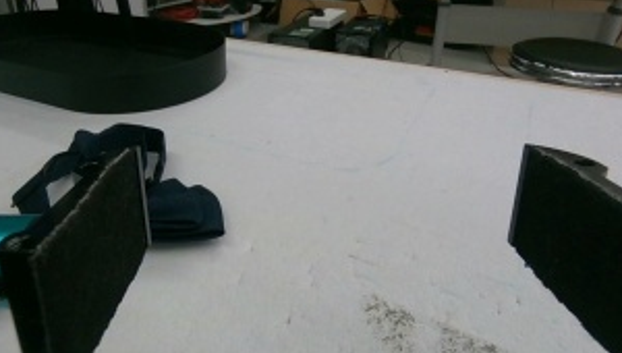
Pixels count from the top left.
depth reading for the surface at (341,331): 16 centimeters
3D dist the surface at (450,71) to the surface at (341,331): 31 centimeters
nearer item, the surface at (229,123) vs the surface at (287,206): the surface at (287,206)
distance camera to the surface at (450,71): 41 centimeters
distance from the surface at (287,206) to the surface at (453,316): 9 centimeters
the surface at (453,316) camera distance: 17 centimeters
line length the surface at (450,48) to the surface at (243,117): 255 centimeters
